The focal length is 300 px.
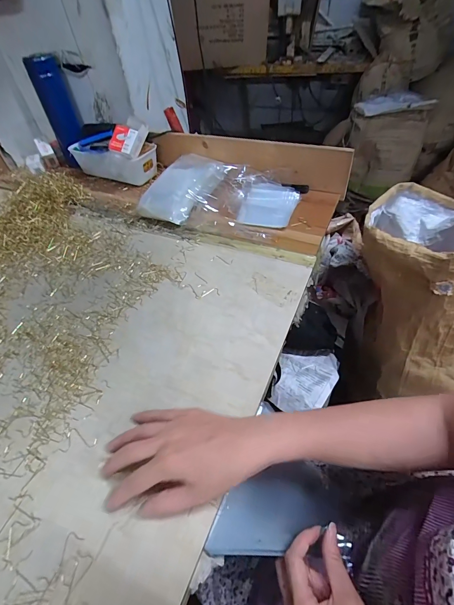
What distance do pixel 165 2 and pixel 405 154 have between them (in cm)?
140.0

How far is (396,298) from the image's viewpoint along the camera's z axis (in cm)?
53.7

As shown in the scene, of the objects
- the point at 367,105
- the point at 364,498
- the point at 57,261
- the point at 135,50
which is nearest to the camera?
the point at 364,498

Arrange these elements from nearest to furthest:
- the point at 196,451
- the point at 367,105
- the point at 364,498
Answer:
the point at 196,451, the point at 364,498, the point at 367,105

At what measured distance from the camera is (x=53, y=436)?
337 millimetres

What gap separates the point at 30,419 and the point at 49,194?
435mm

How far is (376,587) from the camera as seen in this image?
11.50 inches

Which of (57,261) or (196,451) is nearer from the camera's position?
(196,451)

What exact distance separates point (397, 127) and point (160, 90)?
130.8cm

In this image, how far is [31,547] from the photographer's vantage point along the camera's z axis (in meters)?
0.275

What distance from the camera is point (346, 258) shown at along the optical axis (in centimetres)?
72.6

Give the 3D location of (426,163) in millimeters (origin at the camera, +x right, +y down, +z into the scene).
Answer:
(1084, -755, 1644)

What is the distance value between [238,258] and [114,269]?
0.681 ft

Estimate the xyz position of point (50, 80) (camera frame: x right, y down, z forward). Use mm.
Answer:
(-378, -476, 650)

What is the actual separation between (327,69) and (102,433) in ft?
6.952

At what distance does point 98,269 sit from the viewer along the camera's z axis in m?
0.509

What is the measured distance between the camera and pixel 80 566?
0.865ft

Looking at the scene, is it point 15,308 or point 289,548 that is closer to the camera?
point 289,548

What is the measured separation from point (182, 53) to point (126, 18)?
106.9 centimetres

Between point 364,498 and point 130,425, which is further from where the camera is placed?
point 364,498

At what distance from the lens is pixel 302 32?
174.6 centimetres

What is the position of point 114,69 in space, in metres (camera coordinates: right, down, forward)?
(-0.233, -0.485, 0.629)

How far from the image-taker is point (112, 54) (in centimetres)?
61.1
